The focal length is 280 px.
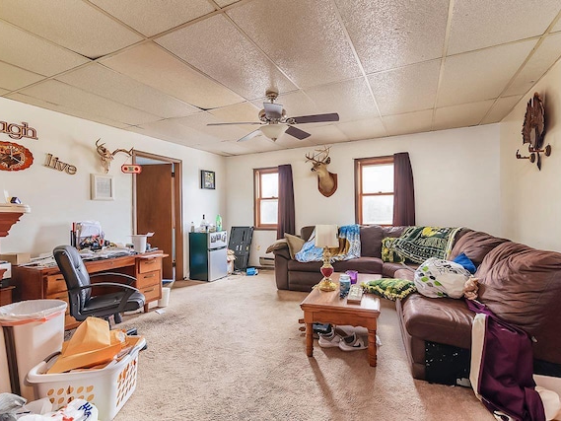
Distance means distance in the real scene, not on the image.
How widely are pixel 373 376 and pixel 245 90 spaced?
280 centimetres

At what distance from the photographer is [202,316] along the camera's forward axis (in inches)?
130

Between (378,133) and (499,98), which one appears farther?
(378,133)

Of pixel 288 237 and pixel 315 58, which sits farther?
pixel 288 237

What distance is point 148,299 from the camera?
3.52 meters

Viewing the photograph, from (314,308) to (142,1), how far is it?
7.94ft

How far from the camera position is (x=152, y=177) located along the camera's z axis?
16.9ft

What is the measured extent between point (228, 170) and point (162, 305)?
135 inches

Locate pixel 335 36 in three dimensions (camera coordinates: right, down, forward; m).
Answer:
(0.40, -1.25, 1.97)

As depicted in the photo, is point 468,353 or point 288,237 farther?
point 288,237

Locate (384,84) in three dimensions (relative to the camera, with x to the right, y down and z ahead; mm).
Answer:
(1052, -1280, 2772)

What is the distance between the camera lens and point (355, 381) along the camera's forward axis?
1.99 meters

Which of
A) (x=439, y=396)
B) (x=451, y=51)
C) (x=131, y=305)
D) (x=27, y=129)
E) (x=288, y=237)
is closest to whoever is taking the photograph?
(x=439, y=396)

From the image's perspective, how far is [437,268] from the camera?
2.45 m

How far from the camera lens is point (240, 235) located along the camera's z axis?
6023 mm

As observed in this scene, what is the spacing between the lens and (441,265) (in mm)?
2475

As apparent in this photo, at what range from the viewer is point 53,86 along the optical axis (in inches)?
108

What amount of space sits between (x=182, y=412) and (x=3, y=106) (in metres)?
3.49

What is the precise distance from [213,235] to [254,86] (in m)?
3.00

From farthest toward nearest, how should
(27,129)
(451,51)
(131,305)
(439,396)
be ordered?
(27,129), (131,305), (451,51), (439,396)

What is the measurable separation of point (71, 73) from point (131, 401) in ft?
8.88

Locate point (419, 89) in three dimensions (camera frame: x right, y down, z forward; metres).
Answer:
(1.47, -1.28, 2.88)

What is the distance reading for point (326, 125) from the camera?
13.4ft
